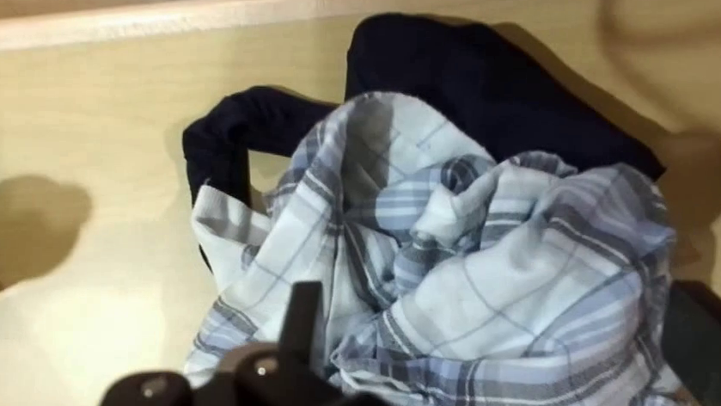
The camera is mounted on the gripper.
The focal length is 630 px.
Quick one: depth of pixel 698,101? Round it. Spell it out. forty centimetres
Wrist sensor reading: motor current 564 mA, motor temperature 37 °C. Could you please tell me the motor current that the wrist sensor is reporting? 564 mA
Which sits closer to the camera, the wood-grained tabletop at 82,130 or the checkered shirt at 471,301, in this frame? the checkered shirt
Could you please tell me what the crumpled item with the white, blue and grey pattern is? It is a piece of checked fabric that looks like a shirt.
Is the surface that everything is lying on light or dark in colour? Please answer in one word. Light
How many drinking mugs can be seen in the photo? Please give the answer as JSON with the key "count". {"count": 0}
